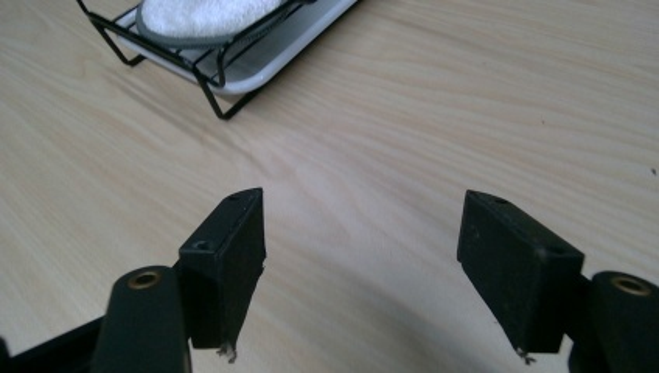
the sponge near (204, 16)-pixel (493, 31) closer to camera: sponge near (204, 16)
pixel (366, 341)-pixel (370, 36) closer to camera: pixel (366, 341)
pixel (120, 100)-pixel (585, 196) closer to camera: pixel (585, 196)
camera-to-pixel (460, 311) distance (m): 0.143
